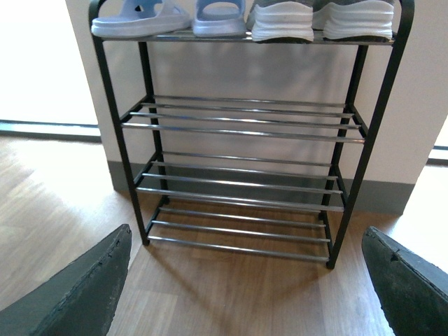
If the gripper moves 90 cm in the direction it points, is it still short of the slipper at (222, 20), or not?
nope

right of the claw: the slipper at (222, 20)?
nope

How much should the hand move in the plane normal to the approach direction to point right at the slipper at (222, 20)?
left by 1.1 cm, up by 5.7 cm

